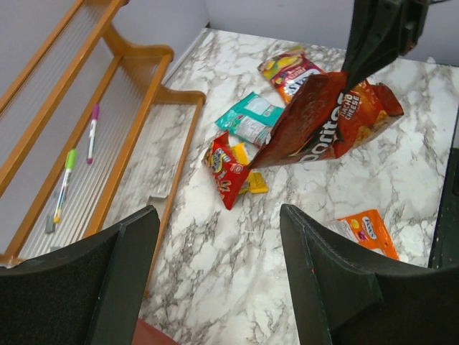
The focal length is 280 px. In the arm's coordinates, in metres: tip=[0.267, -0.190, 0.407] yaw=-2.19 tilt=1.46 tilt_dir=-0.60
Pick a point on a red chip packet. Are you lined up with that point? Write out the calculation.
Red chip packet: pixel (230, 174)
Where the gripper would land, going straight down: (269, 312)
Error right in the image ≈ -0.048 m
Error up in the image ≈ 0.227 m
Image right, in the arm's axes = (cos(yaw), sin(yaw)) = (cos(-2.19), sin(-2.19)) = (-0.580, -0.814)
Image up, in the arm's axes = (-sin(yaw), cos(yaw)) = (0.814, -0.580)
Move = error right × image right + error up × image up = -0.048 × (-0.580, -0.814) + 0.227 × (0.814, -0.580) = (0.213, -0.093) m
Goal = tip + move = (0.267, -0.190) + (0.213, -0.093) = (0.480, -0.283) m
Length of the move = √(0.213² + (-0.093)²) = 0.232 m
Lined up (within 0.02 m)? 0.232 ≥ 0.02, so no
